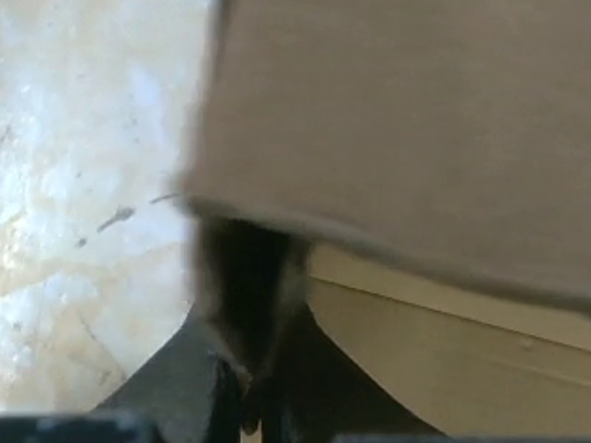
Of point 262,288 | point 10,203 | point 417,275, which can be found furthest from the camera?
point 10,203

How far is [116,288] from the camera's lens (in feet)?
0.831

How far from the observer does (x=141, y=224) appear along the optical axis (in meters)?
0.250

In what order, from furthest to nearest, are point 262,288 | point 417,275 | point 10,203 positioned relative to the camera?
point 10,203 > point 417,275 > point 262,288

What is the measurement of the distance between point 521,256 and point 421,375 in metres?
0.049

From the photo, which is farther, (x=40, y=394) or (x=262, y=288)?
(x=40, y=394)

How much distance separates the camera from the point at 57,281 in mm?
254

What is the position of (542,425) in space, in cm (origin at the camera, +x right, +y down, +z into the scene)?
(7.7, 6.4, 23.9)

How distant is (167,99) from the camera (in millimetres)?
244

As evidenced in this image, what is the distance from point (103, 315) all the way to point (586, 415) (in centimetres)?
16.2

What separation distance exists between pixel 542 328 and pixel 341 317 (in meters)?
0.064

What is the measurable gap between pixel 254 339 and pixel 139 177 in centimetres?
15.3

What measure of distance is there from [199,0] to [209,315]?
15.2 centimetres

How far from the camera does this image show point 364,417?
3.19 inches

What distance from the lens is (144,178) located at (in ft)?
0.813

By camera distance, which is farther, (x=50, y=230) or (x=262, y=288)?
(x=50, y=230)

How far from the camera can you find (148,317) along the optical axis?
0.254 m

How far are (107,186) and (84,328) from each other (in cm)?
5.1

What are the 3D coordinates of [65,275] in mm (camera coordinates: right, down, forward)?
(-80, 19, 254)

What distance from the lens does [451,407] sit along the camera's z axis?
0.781 ft

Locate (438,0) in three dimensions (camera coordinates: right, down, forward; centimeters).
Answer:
(4.4, -6.8, 22.7)

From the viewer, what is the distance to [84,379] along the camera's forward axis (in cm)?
25.8

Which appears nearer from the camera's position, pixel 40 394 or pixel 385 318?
pixel 385 318
